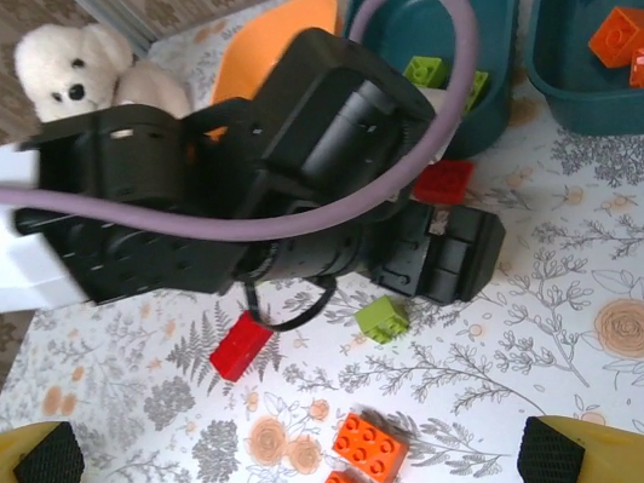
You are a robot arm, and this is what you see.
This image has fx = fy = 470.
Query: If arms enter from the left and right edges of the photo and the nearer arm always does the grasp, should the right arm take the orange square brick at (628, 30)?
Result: yes
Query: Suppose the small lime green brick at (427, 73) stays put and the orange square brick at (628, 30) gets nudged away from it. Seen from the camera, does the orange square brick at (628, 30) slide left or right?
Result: right
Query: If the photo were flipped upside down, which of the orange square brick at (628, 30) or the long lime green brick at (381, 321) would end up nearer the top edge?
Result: the long lime green brick
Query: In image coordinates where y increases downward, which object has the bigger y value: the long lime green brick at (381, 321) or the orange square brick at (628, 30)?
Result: the long lime green brick
